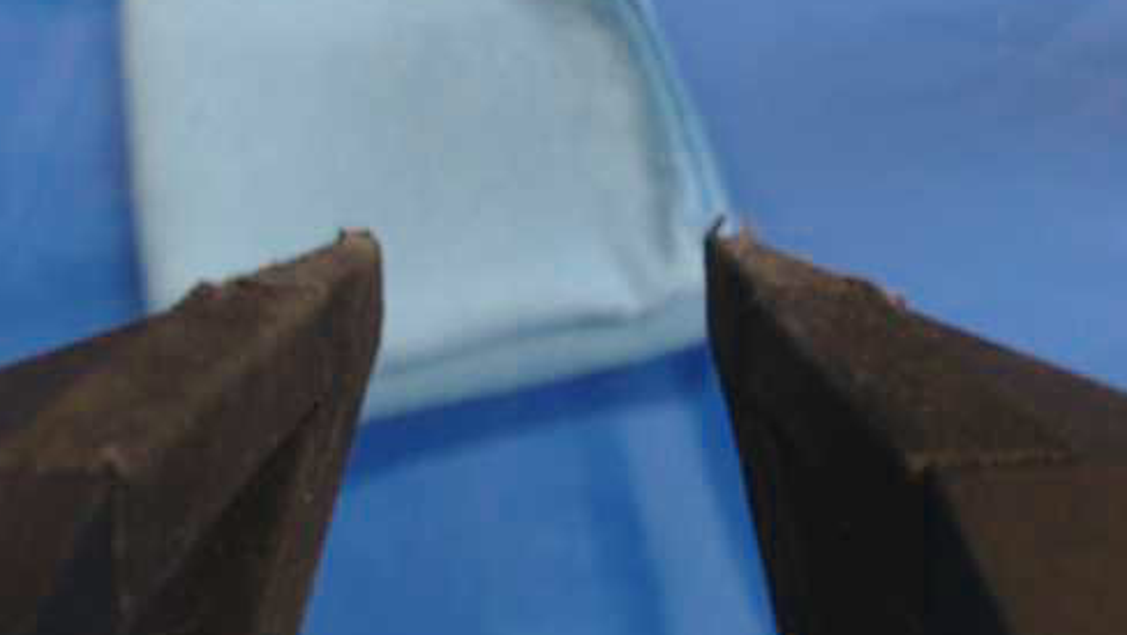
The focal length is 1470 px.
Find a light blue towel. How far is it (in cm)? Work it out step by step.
Pixel: (439, 70)
Edge pixels: (139, 238), (668, 58)
Size in the image = sqrt((668 - 139)**2 + (238 - 58)**2) = 559 px
Real size ~ 14.4 cm
Distance = focal length * real size / size in the image = 1470 * 14.4 / 559 = 37.9 cm
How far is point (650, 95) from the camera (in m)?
0.377
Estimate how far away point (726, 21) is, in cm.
39.3
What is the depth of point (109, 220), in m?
0.387
